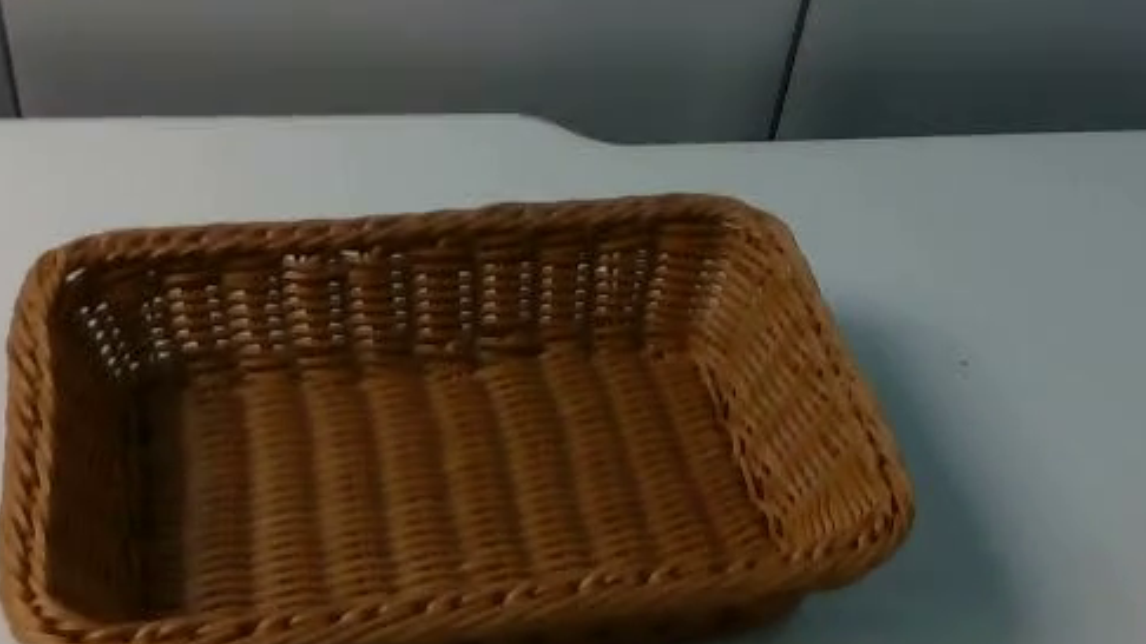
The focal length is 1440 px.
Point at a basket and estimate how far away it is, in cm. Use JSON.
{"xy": [442, 475], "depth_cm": 56.0}
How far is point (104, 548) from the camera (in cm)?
49.4
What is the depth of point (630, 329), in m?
0.616
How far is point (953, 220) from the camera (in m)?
0.725
